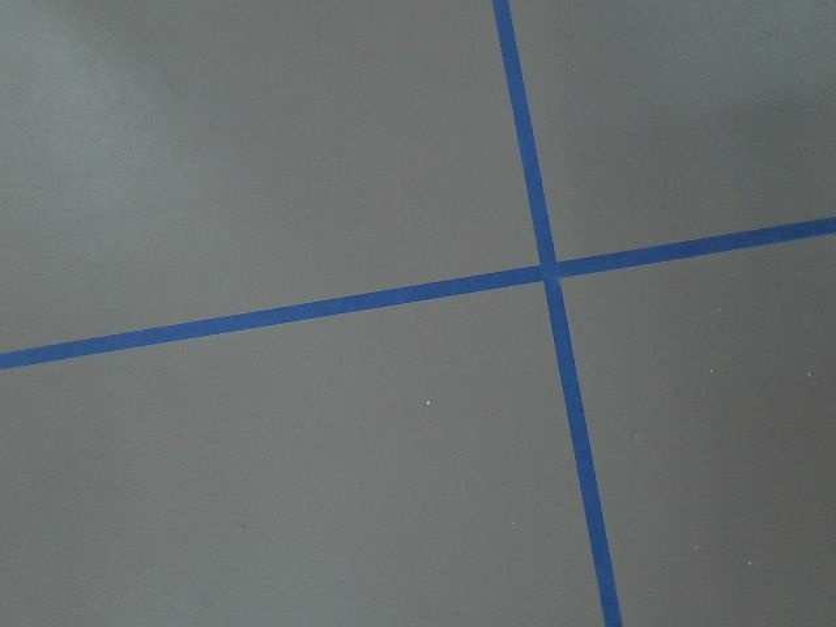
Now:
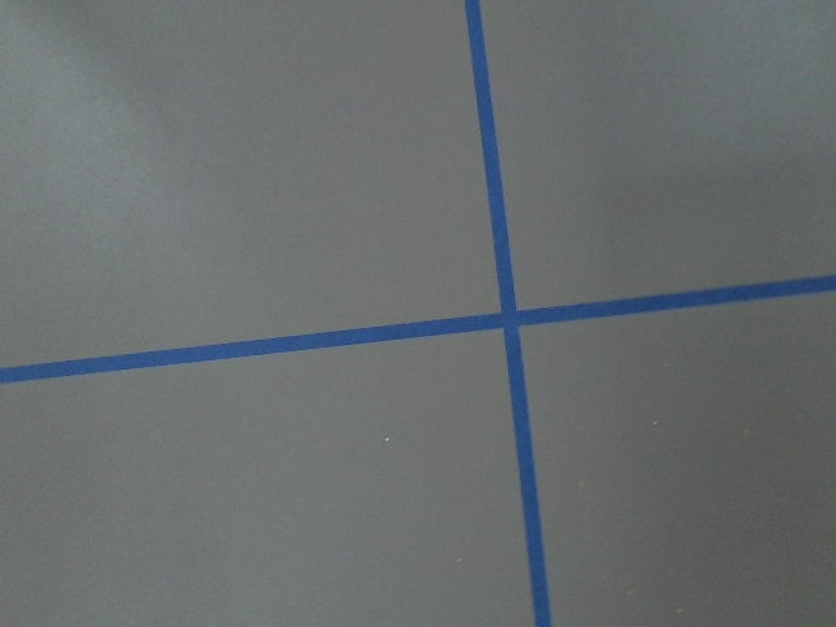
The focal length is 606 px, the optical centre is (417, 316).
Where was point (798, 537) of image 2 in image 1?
out of view
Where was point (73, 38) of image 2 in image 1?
out of view
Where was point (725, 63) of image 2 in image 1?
out of view
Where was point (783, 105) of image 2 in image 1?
out of view
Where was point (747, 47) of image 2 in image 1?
out of view
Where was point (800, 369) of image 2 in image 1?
out of view
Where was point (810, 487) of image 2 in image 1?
out of view
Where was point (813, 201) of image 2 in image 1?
out of view
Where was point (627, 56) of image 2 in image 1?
out of view
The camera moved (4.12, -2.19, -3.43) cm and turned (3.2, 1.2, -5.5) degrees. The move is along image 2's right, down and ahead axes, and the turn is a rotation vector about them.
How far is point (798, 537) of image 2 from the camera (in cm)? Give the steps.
Same point in image 1: out of view, so can't triangulate
Depth by eye ≈ 39.5 cm
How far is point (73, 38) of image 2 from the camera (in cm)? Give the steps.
Same point in image 1: out of view, so can't triangulate
Depth by eye ≈ 44.5 cm
